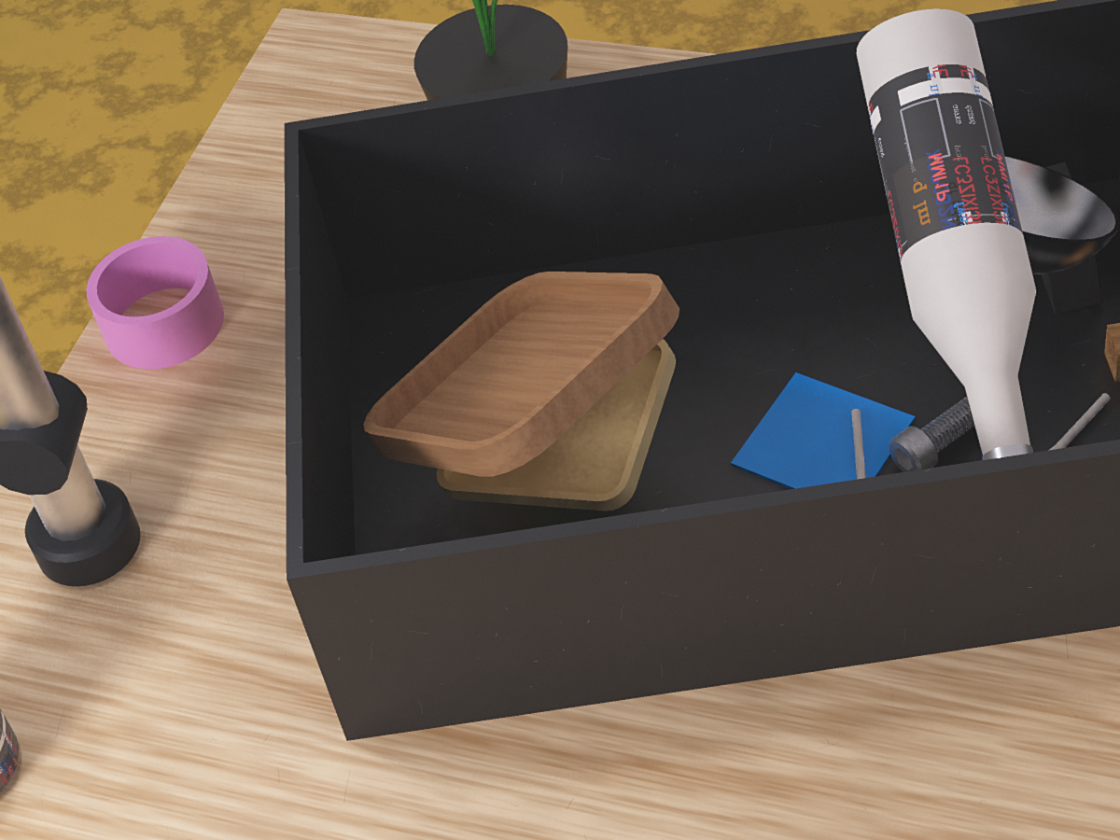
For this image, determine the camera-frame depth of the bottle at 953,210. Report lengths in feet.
4.2
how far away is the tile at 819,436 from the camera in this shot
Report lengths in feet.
4.7
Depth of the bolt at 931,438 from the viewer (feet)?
4.6
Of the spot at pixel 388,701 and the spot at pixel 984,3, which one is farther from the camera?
spot at pixel 984,3
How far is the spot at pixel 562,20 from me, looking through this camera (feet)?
9.2
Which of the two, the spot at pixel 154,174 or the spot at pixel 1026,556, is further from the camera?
spot at pixel 154,174
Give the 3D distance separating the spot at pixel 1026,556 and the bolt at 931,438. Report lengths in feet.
0.5
